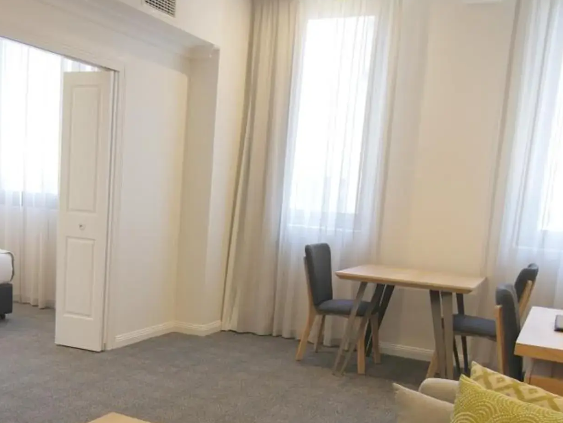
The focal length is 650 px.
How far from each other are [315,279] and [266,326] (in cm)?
105

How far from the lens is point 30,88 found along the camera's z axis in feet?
20.4

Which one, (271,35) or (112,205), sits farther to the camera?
(271,35)

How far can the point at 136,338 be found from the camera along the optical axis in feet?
16.8

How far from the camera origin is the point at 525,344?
2.81m

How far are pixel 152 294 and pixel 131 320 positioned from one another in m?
0.35

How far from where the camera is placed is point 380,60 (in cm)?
552

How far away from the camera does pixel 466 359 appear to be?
5.01 m

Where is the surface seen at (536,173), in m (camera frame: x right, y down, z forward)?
(1.81, -0.23, 5.13)

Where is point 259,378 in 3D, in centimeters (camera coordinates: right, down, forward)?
(-16, 117, 443)

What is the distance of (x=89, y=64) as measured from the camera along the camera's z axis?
14.7 feet

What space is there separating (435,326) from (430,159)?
4.66ft

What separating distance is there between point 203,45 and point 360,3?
130 centimetres

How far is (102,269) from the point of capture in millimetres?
4770

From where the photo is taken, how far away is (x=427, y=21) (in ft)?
18.0

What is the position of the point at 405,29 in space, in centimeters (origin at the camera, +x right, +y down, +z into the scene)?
(92, -138, 553)

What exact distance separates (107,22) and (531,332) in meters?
3.31

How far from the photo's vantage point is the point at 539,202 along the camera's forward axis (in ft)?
16.9

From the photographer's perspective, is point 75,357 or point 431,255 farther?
point 431,255

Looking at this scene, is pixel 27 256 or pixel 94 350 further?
pixel 27 256

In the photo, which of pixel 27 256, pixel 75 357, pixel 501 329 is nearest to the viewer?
pixel 501 329

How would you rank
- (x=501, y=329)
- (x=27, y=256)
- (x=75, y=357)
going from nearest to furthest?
1. (x=501, y=329)
2. (x=75, y=357)
3. (x=27, y=256)

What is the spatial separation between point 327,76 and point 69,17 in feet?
7.51
